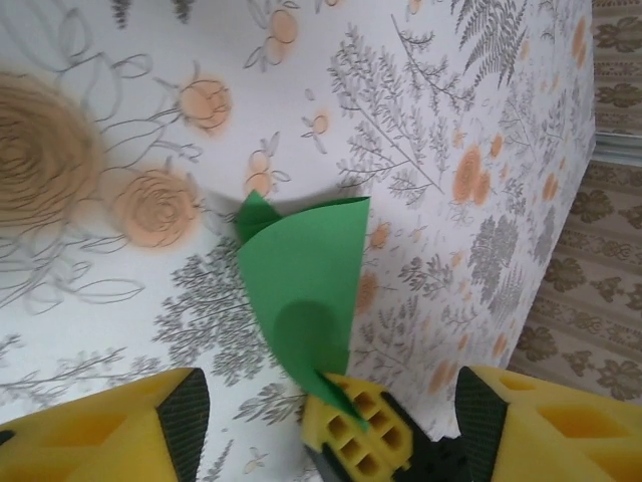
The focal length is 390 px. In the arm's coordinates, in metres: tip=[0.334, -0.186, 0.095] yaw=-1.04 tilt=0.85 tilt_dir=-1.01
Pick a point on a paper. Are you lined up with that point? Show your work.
Paper: pixel (299, 260)
Spot straight below the gripper: (165, 278)
Gap right in the image ~ 0.059 m
Gap up in the image ~ -0.014 m, ignoring height (the point only appears above the landing spot because of the viewpoint)
Image right, in the arm's axes = (cos(yaw), sin(yaw)) = (cos(-1.04), sin(-1.04)) = (0.506, -0.862)
Image up, in the arm's axes = (-sin(yaw), cos(yaw)) = (0.862, 0.506)
Move = gap right * image right + gap up * image up = 0.059 * (0.506, -0.862) + (-0.014) * (0.862, 0.506) = (0.018, -0.058) m
Target = tip + move = (0.334, -0.186) + (0.018, -0.058) = (0.352, -0.244) m
Length of the move = sqrt(0.018**2 + (-0.058)**2) = 0.061 m
Lined up (within 0.02 m)? 0.061 >= 0.02, so no
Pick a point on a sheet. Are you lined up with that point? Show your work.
Sheet: pixel (446, 110)
Spot straight below the gripper: (165, 278)
Gap right in the image ~ 0.204 m
Gap up in the image ~ 0.041 m
Image right, in the arm's axes = (cos(yaw), sin(yaw)) = (cos(-1.04), sin(-1.04)) = (0.506, -0.862)
Image up, in the arm's axes = (-sin(yaw), cos(yaw)) = (0.862, 0.506)
Move = gap right * image right + gap up * image up = 0.204 * (0.506, -0.862) + 0.041 * (0.862, 0.506) = (0.139, -0.155) m
Target = tip + move = (0.334, -0.186) + (0.139, -0.155) = (0.473, -0.341) m
Length of the move = sqrt(0.139**2 + (-0.155)**2) = 0.208 m
Lined up (within 0.02 m)? 0.208 >= 0.02, so no
